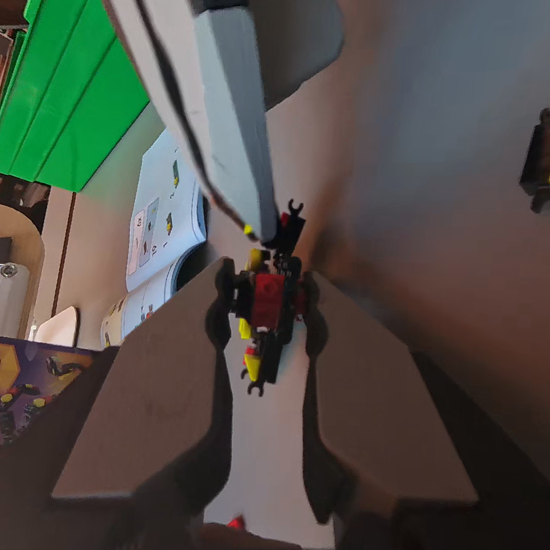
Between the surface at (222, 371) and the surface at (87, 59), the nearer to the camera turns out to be the surface at (222, 371).
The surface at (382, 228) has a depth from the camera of 143 millimeters.
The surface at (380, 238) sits 143 millimeters from the camera.
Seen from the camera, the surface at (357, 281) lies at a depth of 144 millimeters.
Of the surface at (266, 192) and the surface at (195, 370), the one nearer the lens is the surface at (195, 370).
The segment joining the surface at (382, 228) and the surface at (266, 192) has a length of 45 millimeters.
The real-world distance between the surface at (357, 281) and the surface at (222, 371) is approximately 73 millimeters.
